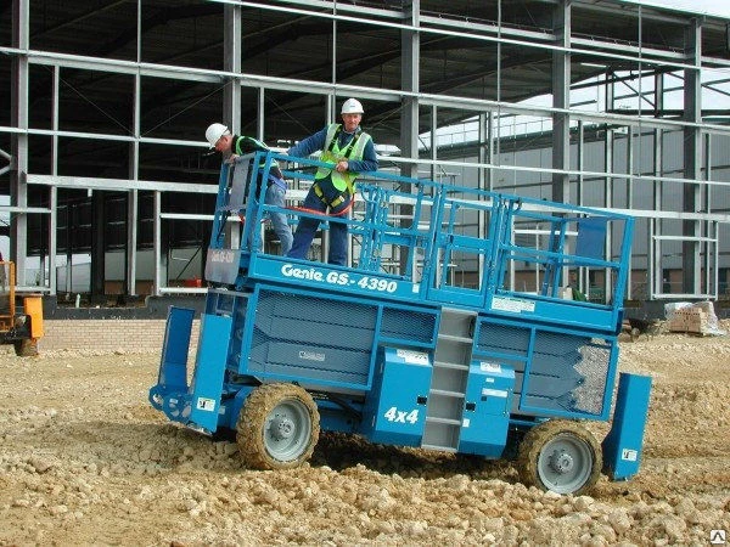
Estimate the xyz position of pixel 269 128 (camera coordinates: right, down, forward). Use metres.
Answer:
(-3.32, -5.05, 38.75)

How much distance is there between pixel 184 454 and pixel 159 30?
68.2 ft

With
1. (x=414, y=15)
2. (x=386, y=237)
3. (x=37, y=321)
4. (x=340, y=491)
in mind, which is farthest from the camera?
(x=414, y=15)

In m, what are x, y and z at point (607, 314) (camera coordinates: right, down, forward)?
(2.39, 0.40, 10.97)

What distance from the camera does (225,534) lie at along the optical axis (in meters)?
7.54

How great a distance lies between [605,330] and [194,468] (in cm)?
423

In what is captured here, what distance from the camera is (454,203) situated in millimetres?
10664

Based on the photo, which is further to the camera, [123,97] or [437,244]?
[123,97]

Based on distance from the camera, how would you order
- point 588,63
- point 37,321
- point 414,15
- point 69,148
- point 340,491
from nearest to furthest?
point 340,491 < point 37,321 < point 414,15 < point 588,63 < point 69,148

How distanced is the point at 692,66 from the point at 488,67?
562cm

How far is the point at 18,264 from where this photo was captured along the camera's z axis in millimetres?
22031

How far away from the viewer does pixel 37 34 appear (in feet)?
93.8

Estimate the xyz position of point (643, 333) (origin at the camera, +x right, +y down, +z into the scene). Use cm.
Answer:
(710, 154, 2848)

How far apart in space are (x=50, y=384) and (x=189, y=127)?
23.6 meters

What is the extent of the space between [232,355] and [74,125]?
31.7 metres

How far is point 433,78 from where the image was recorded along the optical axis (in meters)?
34.0

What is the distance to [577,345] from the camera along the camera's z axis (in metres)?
10.9

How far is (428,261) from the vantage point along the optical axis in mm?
10281

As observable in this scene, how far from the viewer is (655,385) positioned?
18.7 metres

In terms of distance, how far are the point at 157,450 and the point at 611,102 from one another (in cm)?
2484

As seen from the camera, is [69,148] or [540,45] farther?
[69,148]

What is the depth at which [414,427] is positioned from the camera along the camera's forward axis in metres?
10.1

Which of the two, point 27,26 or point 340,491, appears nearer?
point 340,491
